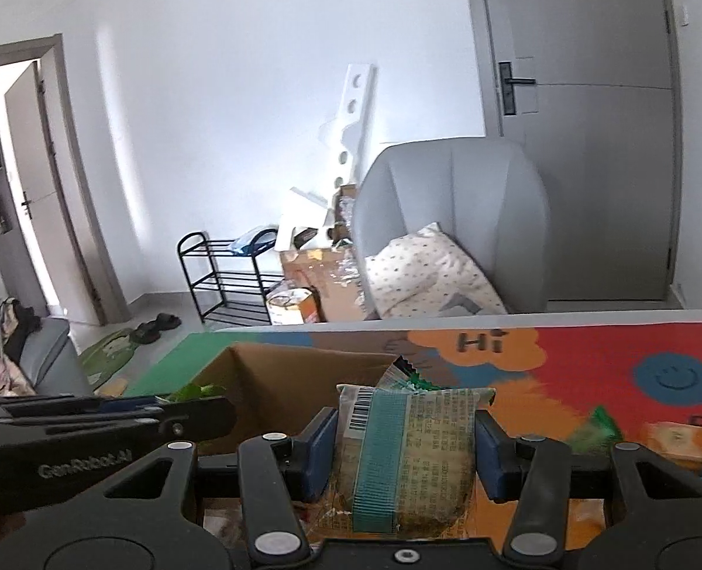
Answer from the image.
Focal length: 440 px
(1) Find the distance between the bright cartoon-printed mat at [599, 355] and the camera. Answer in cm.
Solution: 40.1 cm.
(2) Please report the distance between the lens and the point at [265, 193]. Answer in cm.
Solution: 219.5 cm.
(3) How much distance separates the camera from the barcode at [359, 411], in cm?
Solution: 12.6 cm.
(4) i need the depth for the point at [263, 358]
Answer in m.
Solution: 0.347 m.
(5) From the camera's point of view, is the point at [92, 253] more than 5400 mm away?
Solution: No.
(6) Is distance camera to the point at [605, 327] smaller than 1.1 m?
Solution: Yes.
